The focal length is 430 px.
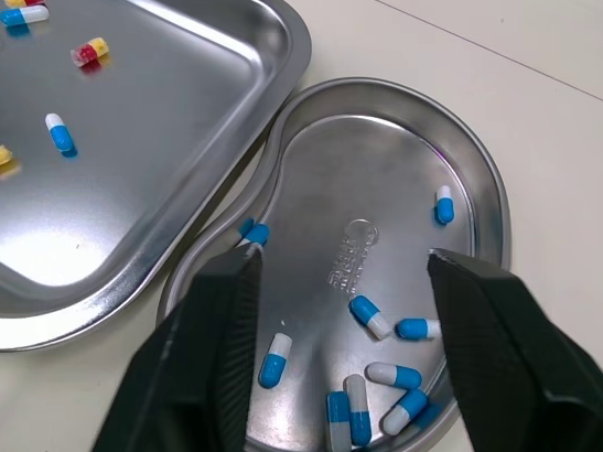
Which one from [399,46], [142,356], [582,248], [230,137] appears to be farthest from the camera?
[399,46]

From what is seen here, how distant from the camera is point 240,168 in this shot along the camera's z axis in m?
0.200

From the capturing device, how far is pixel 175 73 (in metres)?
0.229

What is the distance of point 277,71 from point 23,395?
0.553 feet

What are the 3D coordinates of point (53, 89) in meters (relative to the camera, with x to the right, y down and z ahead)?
(-0.123, -0.067, 0.215)

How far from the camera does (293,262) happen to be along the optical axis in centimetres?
19.5

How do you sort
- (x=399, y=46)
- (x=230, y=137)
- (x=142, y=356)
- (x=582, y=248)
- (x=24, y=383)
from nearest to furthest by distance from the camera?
1. (x=142, y=356)
2. (x=24, y=383)
3. (x=230, y=137)
4. (x=582, y=248)
5. (x=399, y=46)

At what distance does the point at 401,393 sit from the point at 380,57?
0.190m

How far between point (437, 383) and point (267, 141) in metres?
0.126

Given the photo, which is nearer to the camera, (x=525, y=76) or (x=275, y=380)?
(x=275, y=380)

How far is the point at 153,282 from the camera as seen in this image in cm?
18.0

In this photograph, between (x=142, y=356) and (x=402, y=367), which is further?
(x=402, y=367)

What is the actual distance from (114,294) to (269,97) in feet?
0.357

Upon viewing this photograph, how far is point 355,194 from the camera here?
0.216 meters

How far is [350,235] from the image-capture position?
206mm

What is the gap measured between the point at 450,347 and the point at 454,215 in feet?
0.448

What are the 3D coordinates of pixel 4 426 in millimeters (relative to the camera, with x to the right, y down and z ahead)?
(-102, 69, 149)

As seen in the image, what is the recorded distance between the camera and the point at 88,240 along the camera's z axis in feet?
0.596

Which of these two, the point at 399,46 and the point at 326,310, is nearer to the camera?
the point at 326,310

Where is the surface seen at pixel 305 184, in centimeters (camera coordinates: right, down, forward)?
(0.2, -2.0, 21.3)

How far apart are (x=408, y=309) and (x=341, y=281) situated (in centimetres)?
3.3

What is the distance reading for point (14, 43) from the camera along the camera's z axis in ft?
0.740

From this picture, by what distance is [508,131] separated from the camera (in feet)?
0.802
